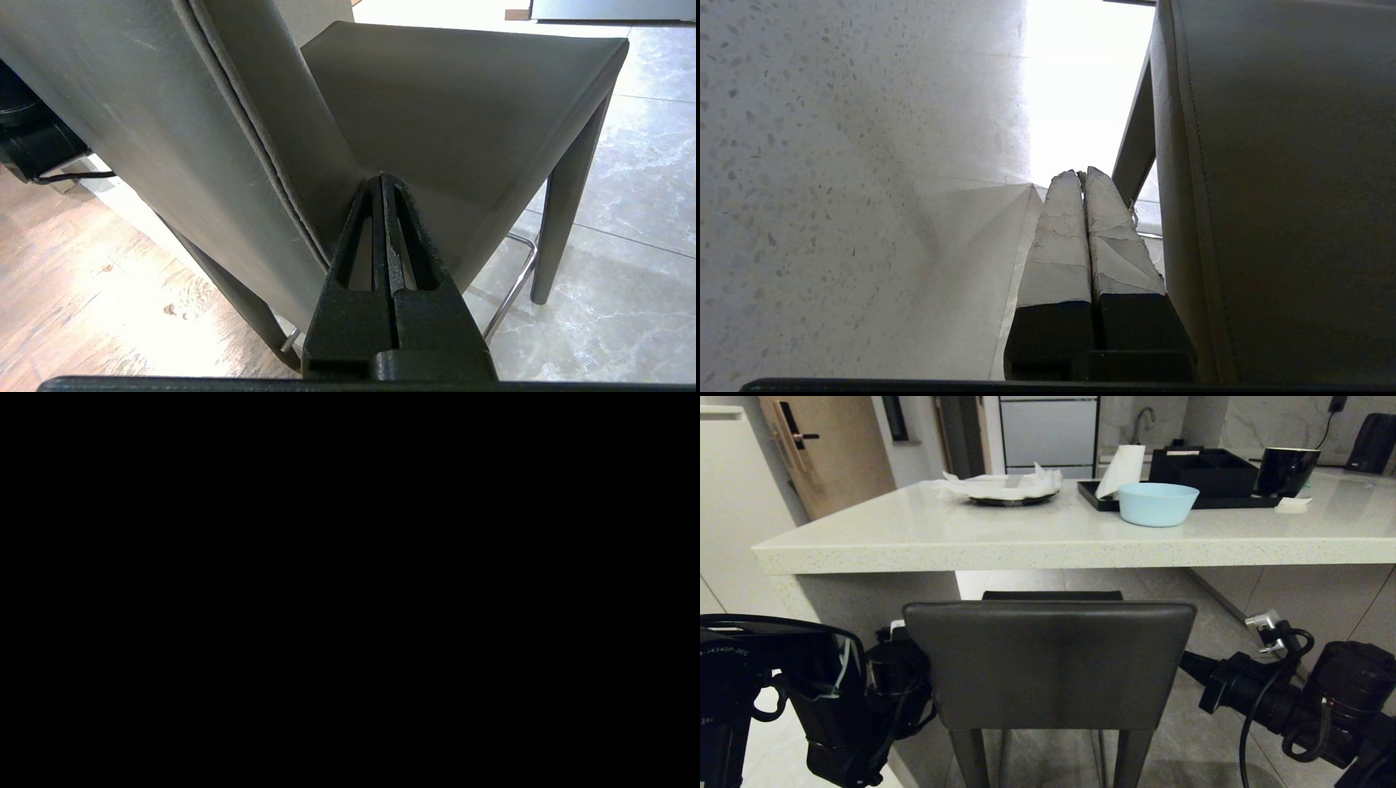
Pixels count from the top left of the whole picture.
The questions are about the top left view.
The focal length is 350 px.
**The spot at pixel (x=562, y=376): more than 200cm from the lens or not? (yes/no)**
no

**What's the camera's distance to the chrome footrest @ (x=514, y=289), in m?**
It's 0.745m away.

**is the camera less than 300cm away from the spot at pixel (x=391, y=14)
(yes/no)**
yes

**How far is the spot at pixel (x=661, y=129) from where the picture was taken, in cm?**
Its depth is about 96.2cm.

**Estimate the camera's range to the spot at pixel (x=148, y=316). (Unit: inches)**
The spot at pixel (x=148, y=316) sits about 36.5in away.

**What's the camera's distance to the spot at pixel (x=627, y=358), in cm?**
61.2cm.

